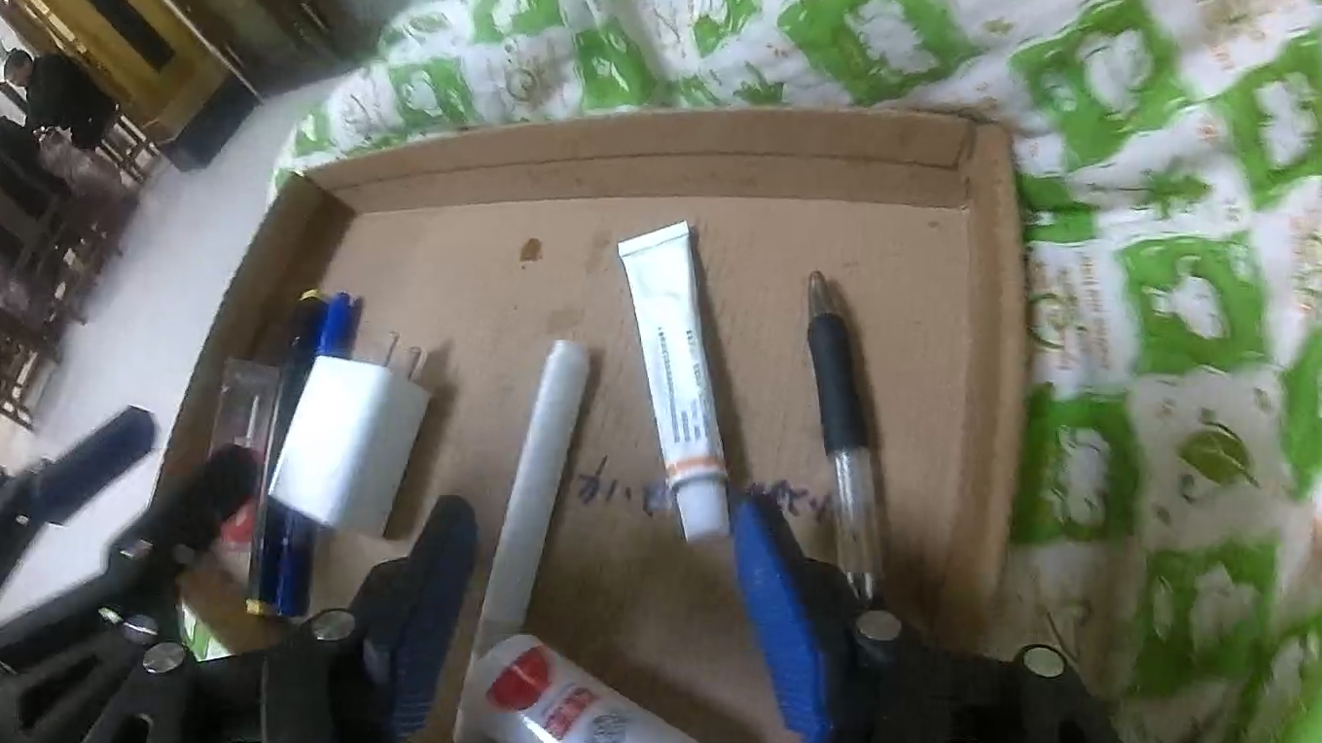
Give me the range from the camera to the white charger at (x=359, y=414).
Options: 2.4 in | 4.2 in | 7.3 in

7.3 in

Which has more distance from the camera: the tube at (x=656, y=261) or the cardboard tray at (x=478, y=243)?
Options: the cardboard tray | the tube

the cardboard tray

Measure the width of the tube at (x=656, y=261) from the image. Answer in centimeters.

1.7 cm.

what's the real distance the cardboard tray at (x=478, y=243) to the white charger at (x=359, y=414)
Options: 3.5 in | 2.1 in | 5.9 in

3.5 in

